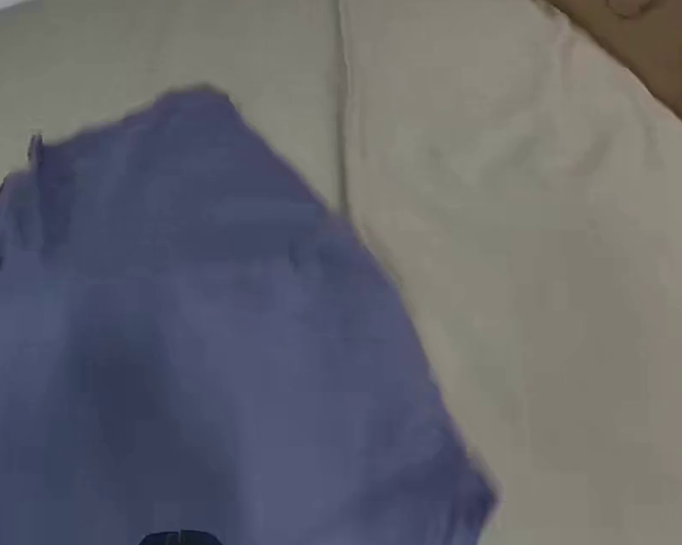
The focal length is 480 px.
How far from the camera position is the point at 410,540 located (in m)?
0.172

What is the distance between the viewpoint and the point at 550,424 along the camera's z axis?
21.1cm

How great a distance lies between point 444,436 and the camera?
0.663 ft

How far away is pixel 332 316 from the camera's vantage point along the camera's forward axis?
23.4 centimetres

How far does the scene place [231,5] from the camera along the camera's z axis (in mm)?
517

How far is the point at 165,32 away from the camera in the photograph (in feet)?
1.528

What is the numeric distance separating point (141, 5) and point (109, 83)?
0.234 meters

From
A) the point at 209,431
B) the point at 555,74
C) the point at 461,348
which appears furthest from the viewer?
the point at 555,74

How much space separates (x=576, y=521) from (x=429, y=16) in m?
0.498

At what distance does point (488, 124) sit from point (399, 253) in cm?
16.2

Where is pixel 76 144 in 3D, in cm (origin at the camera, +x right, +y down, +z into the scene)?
(-19.5, -10.5, 32.4)

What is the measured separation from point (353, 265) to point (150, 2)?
51.8 centimetres

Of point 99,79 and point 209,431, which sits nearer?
point 209,431

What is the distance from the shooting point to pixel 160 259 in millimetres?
247

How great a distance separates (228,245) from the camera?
25.8 centimetres

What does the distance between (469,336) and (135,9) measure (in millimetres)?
565

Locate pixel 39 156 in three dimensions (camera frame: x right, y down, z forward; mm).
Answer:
(-225, -99, 316)

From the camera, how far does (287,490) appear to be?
0.588 ft

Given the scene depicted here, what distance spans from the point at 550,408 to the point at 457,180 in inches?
6.06

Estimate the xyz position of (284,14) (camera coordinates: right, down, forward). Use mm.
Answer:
(-43, -283, 489)

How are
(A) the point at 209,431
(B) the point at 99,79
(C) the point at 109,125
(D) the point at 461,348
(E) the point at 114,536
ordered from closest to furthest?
1. (E) the point at 114,536
2. (A) the point at 209,431
3. (D) the point at 461,348
4. (C) the point at 109,125
5. (B) the point at 99,79

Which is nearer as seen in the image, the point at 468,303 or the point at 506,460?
the point at 506,460

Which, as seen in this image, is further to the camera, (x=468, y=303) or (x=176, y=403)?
(x=468, y=303)
